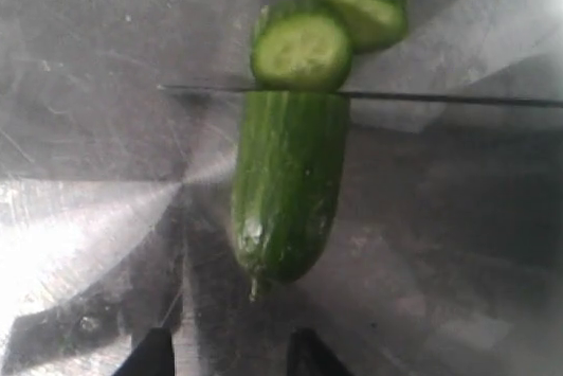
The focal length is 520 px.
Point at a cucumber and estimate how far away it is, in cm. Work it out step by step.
Position in the image: (293, 131)
Edges: (274, 284), (299, 92)
Size in pixels = √((299 - 274)² + (284 - 92)²) = 194 px
Actual size ≈ 4.0 cm
Distance = focal length · actual size / size in pixels = 520 · 4.0 / 194 = 10.7 cm
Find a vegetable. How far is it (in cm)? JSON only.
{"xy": [376, 20], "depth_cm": 12.1}
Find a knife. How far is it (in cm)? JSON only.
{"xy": [176, 89], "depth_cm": 13.4}
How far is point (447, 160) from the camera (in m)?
0.139
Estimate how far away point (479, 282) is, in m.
0.141
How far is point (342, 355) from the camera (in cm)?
14.0
